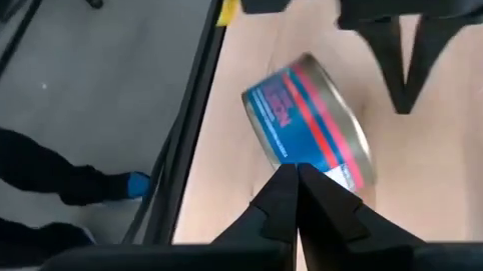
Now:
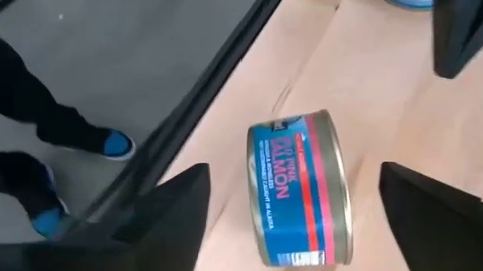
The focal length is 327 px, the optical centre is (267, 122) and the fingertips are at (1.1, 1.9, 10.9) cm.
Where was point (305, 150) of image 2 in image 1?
[292, 79]
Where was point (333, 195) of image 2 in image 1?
[335, 114]
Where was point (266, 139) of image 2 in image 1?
[257, 88]
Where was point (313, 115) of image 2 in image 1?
[297, 60]
